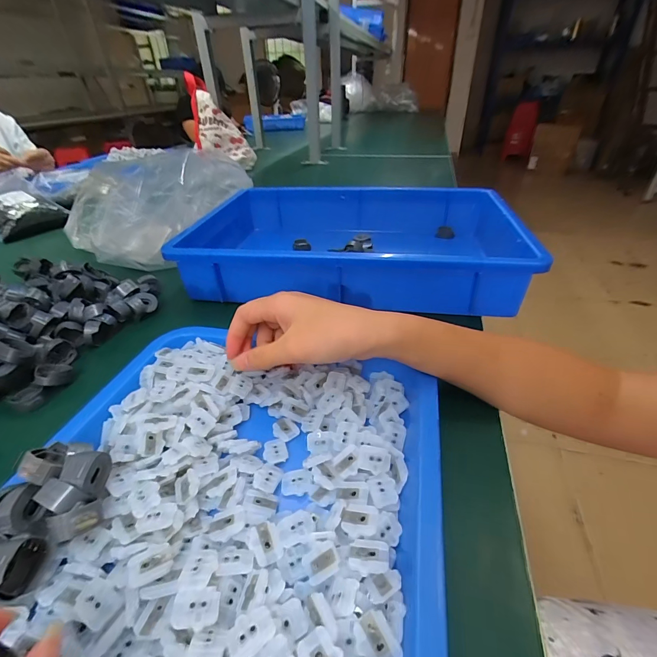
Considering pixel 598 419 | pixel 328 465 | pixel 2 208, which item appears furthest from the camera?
pixel 2 208

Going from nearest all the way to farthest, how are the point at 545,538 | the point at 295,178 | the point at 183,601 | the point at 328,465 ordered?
the point at 183,601 → the point at 328,465 → the point at 545,538 → the point at 295,178

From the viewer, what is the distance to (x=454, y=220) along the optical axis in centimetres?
57.2

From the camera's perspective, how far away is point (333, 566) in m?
0.18

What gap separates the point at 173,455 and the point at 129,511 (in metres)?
0.04

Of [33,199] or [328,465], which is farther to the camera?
[33,199]

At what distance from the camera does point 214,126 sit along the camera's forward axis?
1.09 metres

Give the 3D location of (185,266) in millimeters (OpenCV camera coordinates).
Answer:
(-168, -72, 407)

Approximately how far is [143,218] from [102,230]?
0.192 ft

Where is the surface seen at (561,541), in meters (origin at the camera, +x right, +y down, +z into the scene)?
(0.589, 0.539, 0.877)

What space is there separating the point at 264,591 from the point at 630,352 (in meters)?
1.75

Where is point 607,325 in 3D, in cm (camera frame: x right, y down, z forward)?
(118.9, -1.1, 147.6)

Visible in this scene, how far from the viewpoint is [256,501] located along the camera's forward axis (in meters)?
0.22

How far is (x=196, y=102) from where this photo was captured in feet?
3.62

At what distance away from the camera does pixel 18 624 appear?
0.570ft

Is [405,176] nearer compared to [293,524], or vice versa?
[293,524]

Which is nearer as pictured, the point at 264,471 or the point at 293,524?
the point at 293,524

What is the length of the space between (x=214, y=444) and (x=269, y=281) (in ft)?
0.68

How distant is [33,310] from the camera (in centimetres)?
35.7

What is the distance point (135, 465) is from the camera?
0.762 ft

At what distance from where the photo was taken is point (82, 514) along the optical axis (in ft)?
0.62

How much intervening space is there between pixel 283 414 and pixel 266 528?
89 mm

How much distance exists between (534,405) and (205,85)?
1.36 meters
